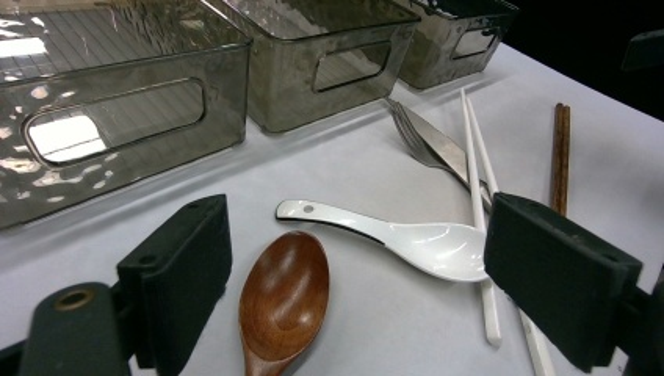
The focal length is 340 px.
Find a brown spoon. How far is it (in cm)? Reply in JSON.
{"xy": [287, 285], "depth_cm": 16.4}
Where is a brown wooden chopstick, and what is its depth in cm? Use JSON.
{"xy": [561, 121], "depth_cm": 37.4}
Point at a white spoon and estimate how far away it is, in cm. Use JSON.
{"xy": [440, 246], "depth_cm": 20.7}
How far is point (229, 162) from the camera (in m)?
0.234
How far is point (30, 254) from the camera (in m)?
0.163
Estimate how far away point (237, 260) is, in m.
0.185
